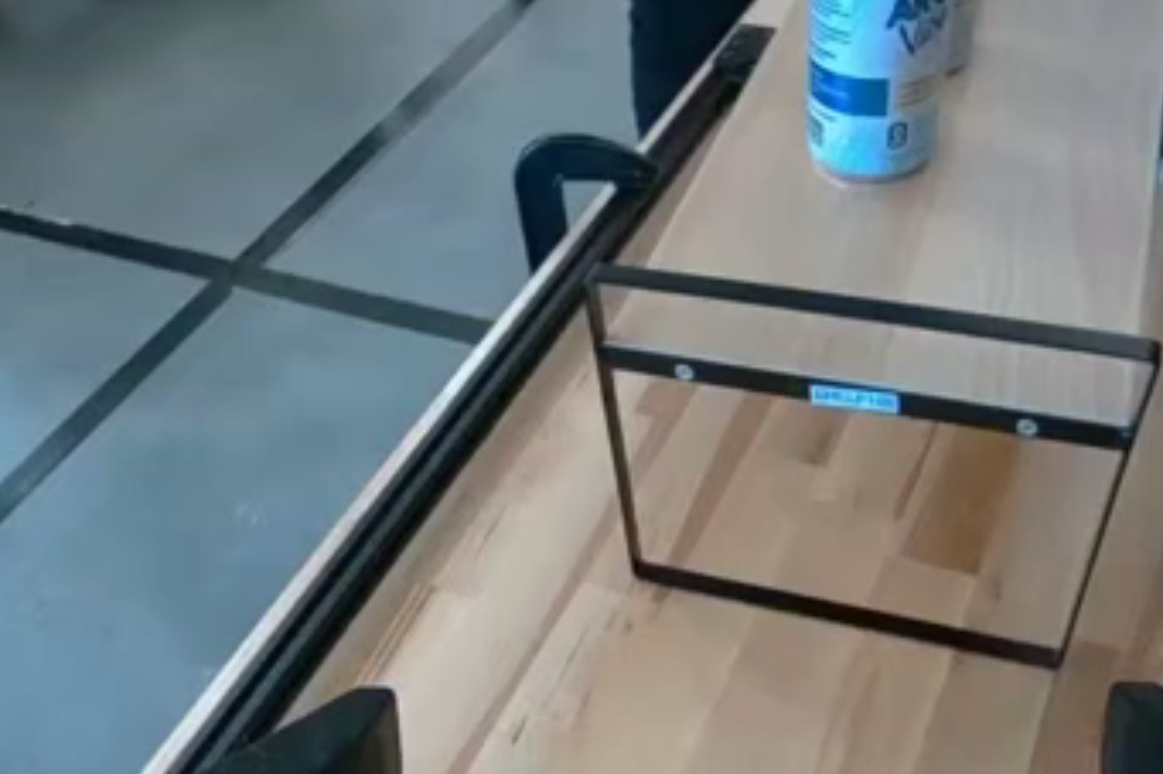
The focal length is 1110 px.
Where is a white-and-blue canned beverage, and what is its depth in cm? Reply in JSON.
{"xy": [878, 46], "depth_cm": 44.3}
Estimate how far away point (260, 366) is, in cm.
204.6
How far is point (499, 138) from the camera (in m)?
2.50
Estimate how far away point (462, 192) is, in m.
2.37
